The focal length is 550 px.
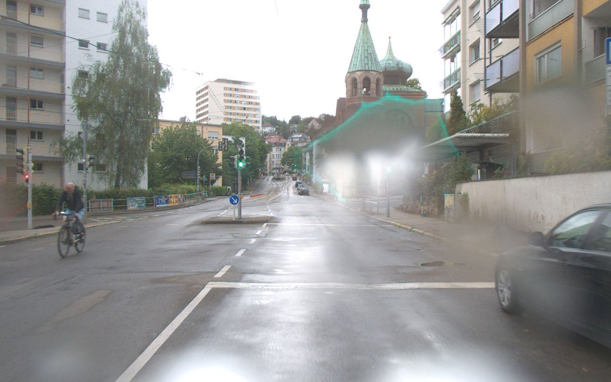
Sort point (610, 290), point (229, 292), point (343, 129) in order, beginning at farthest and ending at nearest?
point (343, 129) → point (229, 292) → point (610, 290)

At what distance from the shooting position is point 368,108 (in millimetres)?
66803

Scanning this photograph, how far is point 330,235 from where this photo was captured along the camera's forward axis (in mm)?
17532

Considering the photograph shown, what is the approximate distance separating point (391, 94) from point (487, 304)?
7044cm

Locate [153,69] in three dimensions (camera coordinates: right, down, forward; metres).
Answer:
(-13.04, -9.99, 47.23)

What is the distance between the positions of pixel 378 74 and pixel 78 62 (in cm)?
3432

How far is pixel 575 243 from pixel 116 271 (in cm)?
771

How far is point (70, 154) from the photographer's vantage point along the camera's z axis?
156ft

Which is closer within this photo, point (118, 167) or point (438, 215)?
point (438, 215)

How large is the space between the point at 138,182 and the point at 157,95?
7601 millimetres

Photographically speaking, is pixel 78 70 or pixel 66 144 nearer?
pixel 66 144

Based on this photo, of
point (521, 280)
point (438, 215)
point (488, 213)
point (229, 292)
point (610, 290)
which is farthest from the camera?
point (438, 215)

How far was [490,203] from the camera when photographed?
2041 cm

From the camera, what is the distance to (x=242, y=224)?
908 inches

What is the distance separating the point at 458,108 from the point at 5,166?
39.2 m

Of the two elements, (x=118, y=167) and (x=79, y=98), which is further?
(x=118, y=167)

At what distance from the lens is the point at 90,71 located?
5211 cm

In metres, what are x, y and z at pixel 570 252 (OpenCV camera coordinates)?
(2.69, 0.60, 5.50)

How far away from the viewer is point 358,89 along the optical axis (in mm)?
67006

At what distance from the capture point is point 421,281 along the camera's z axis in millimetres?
8786

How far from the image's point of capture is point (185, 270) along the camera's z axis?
32.6ft

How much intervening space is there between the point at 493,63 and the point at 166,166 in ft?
191

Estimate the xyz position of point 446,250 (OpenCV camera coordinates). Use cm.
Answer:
(348, 140, 1346)
